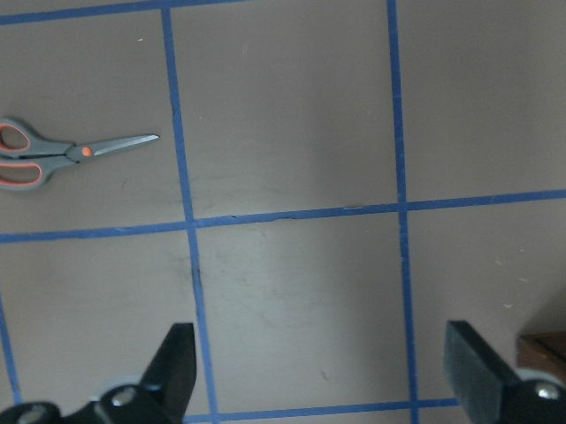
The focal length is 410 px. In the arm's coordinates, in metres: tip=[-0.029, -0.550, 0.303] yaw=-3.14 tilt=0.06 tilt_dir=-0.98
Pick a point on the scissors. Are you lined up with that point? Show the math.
Scissors: pixel (28, 165)
Spot straight below the gripper: (305, 248)
Error right in the image ≈ -0.300 m
Error up in the image ≈ 0.094 m
Image right, in the arm's axes = (cos(yaw), sin(yaw)) = (cos(-3.14), sin(-3.14)) = (-1.000, -0.002)
Image up, in the arm's axes = (-sin(yaw), cos(yaw)) = (0.002, -1.000)
Move = error right × image right + error up × image up = -0.300 × (-1.000, -0.002) + 0.094 × (0.002, -1.000) = (0.300, -0.093) m
New position = tip + move = (-0.029, -0.550) + (0.300, -0.093) = (0.271, -0.643) m
Length of the move = √(0.300² + (-0.093)²) = 0.314 m
Lined up (within 0.02 m)? 0.314 ≥ 0.02, so no
